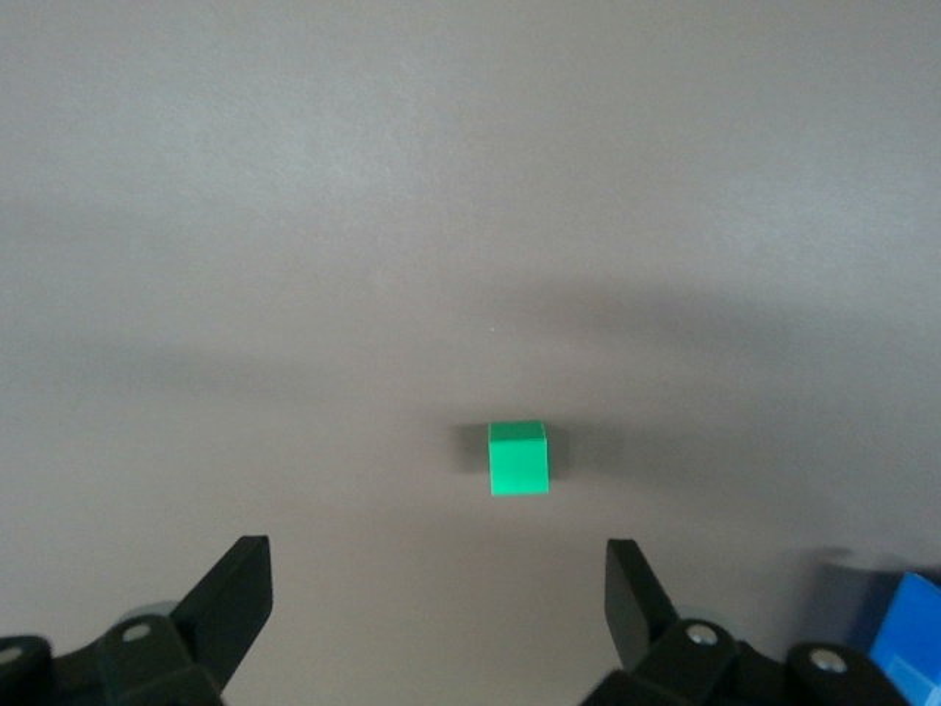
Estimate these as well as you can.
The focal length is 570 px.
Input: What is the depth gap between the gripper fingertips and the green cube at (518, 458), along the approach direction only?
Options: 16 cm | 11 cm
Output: 16 cm
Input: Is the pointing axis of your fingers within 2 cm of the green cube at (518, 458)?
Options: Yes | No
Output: No
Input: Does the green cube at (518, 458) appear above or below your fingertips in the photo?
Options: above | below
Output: above
